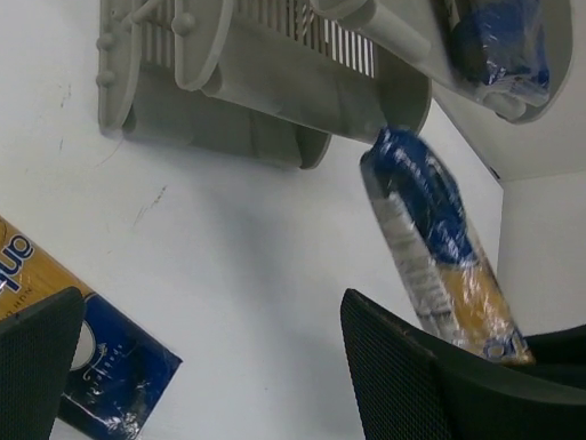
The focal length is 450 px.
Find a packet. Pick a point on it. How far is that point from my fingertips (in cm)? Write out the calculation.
Where the fingertips would meet: pixel (208, 293), depth ~ 14.9 cm
Packet: pixel (441, 262), depth ~ 28.1 cm
Ahead = object depth - fingertip depth = 28.1 - 14.9 = 13.2 cm
Right of the fingertips ~ 14.1 cm
Down from the fingertips ~ -0.5 cm
Distance = sqrt(ahead**2 + right**2 + down**2) = sqrt(13.2**2 + 14.1**2 + (-0.5)**2) = 19.3 cm
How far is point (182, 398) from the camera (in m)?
0.390
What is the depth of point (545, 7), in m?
0.330
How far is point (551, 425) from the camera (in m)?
0.050
